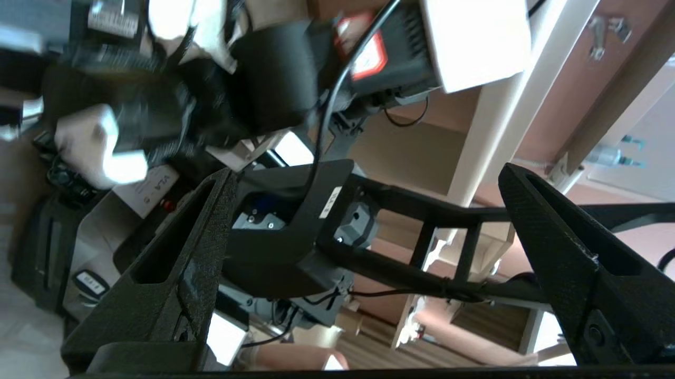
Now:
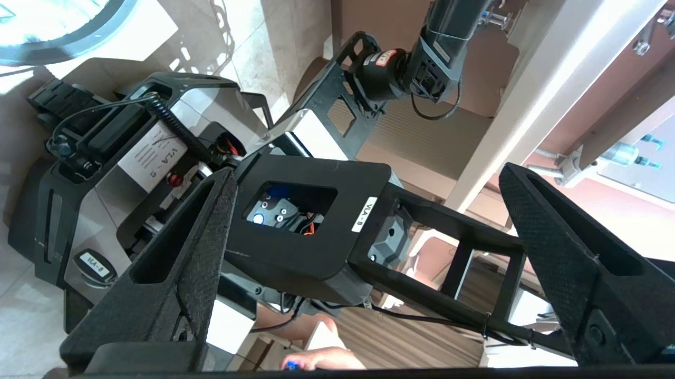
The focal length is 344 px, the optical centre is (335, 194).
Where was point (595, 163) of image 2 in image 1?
[581, 167]
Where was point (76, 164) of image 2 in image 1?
[74, 191]
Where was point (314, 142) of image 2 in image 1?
[294, 157]
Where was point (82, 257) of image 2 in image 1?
[79, 276]
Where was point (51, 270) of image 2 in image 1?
[51, 298]
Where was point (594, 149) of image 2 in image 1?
[577, 154]
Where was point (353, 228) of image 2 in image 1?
[321, 215]
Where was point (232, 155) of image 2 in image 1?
hidden
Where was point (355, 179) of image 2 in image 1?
[323, 174]
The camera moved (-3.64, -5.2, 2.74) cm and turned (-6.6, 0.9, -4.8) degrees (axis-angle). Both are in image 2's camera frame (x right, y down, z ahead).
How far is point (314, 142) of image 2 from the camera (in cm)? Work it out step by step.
Match in image 1: (294, 157)
Lens distortion: small
With the camera's turn undone = (294, 157) rotated by (6.6, -0.9, 4.8) degrees = (293, 113)
Parallax in y = 113 - 142 = -29 px
Pixels from centre = 113 - 194 = -81 px
Depth = (focal length * move down - pixels from centre * move ahead) / parallax = (344 * (-5.2) - (-81) * 2.74) / (-29) = (-1788.8 - (-221.94)) / (-29) = -1566.86 / (-29) = 54.0 cm
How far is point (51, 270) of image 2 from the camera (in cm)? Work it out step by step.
Match in image 1: (51, 298)
Lens distortion: small
With the camera's turn undone = (51, 298) rotated by (6.6, -0.9, 4.8) degrees = (43, 233)
Parallax in y = 233 - 270 = -37 px
Pixels from centre = 233 - 194 = 39 px
Depth = (focal length * move down - pixels from centre * move ahead) / parallax = (344 * (-5.2) - 39 * 2.74) / (-37) = (-1788.8 - 106.86) / (-37) = -1895.66 / (-37) = 51.2 cm
